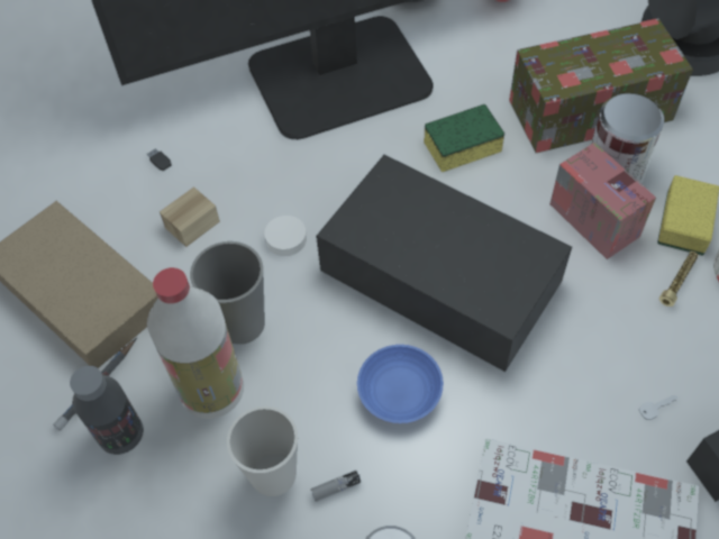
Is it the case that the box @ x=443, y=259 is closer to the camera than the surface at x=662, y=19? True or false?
True.
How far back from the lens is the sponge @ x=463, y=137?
The sponge @ x=463, y=137 has a depth from the camera of 43.9 inches.
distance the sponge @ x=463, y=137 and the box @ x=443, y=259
The real-world distance between the sponge @ x=463, y=137 and the box @ x=443, y=259 is approximately 8.4 inches.
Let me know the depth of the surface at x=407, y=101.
The distance between the lens and the surface at x=407, y=101 is 46.8 inches.
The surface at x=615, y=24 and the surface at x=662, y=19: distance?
Going straight from the surface at x=615, y=24 to the surface at x=662, y=19 covers 3.8 inches.
